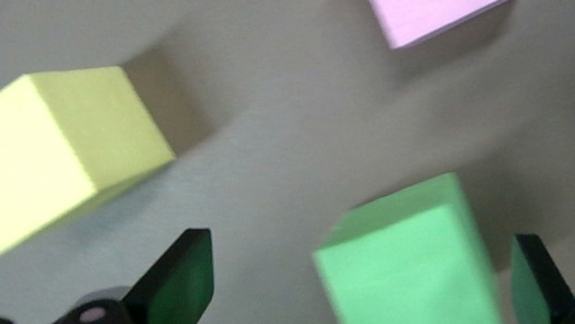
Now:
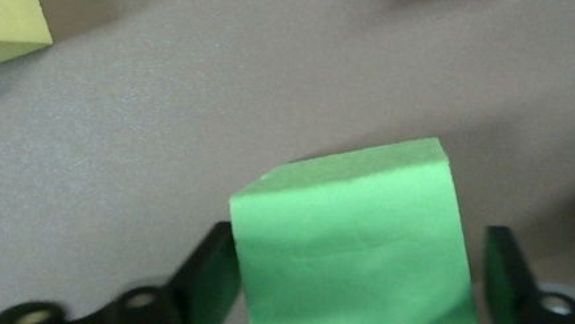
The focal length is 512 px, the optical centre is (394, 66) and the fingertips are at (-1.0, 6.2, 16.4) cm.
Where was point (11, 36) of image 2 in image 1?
[152, 165]
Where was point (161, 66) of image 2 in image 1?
[249, 158]
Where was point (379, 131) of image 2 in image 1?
[411, 174]
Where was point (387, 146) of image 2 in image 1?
[418, 186]
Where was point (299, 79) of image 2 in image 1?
[345, 149]
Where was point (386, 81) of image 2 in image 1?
[407, 138]
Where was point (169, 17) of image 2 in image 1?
[246, 124]
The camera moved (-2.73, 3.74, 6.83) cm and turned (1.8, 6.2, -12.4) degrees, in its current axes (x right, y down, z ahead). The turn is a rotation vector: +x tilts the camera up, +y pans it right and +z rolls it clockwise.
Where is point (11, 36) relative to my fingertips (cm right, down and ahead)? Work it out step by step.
In image 1: (152, 165)
Lens distortion: small
Corrected for the turn = (152, 165) rotated by (-1.8, -6.2, 12.4) degrees = (60, 124)
Parallax in y = 124 - 36 = 88 px
Pixels from centre = 124 - 66 = 58 px
Depth = (focal length * move down - pixels from centre * move ahead) / parallax = (512 * 3.74 - 58 * 6.83) / 88 = (1914.88 - 396.14) / 88 = 1518.74 / 88 = 17.3 cm
Right of the camera ~ -13.2 cm
Down from the camera ~ -1.0 cm
From the fingertips = (right, down, depth) - fingertips = (-13.2, -1.0, 17.3) - (-1.0, 6.2, 16.4) = (-12.2, -7.2, 0.9) cm
Between the fingers? no
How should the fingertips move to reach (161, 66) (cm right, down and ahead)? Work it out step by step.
In image 1: (249, 158)
Lens distortion: small
Corrected for the turn = (249, 158) rotated by (-1.8, -6.2, 12.4) degrees = (167, 138)
Parallax in y = 138 - 66 = 72 px
Pixels from centre = 138 - 66 = 72 px
Depth = (focal length * move down - pixels from centre * move ahead) / parallax = (512 * 3.74 - 72 * 6.83) / 72 = (1914.88 - 491.76) / 72 = 1423.12 / 72 = 19.8 cm
Right of the camera = (x - centre x) * depth / focal length = (161 - 394) * 19.8 / 512 = -9.0 cm
Down from the camera = (y - centre y) * depth / focal length = (66 - 66) * 19.8 / 512 = 0.0 cm
From the fingertips = (right, down, depth) - fingertips = (-9.0, 0.0, 19.8) - (-1.0, 6.2, 16.4) = (-8.0, -6.2, 3.4) cm
Between the fingers? no
